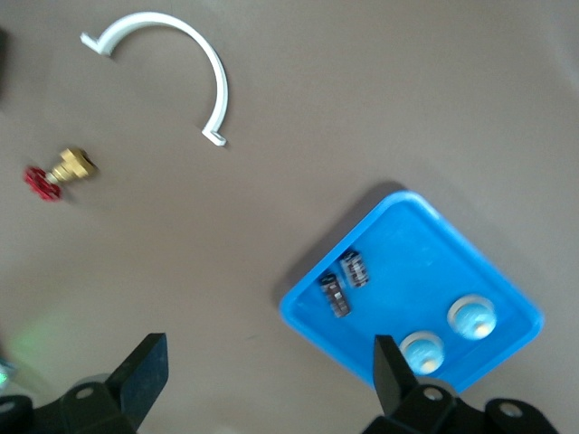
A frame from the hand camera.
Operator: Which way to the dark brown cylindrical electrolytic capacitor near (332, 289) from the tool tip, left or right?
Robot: right
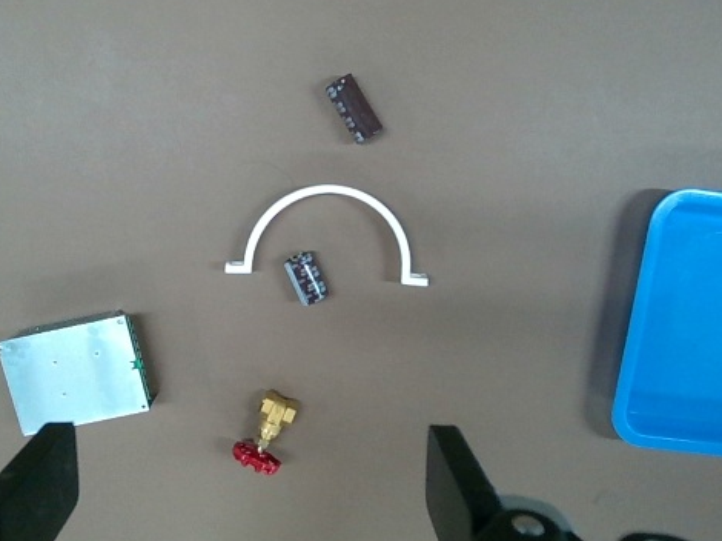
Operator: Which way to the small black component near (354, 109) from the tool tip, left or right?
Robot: right
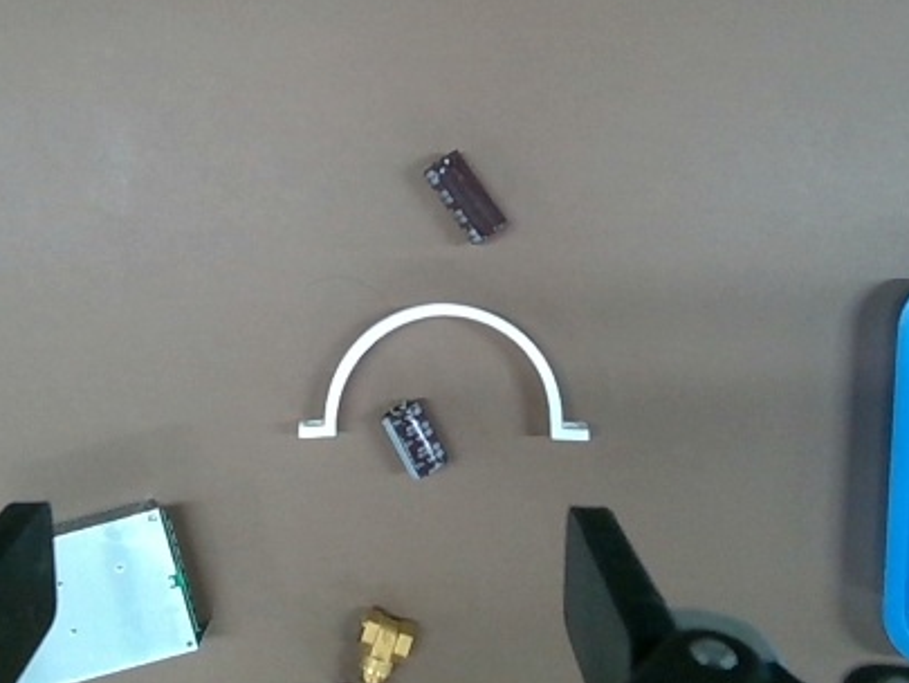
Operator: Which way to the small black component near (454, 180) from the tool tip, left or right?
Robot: right
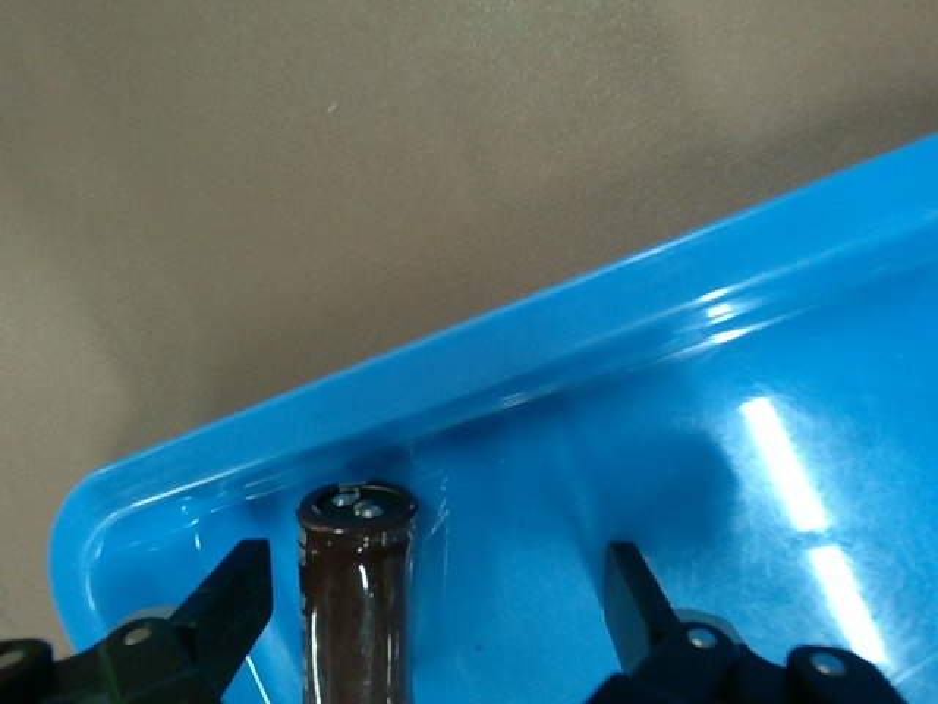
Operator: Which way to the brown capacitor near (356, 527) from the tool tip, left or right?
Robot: left
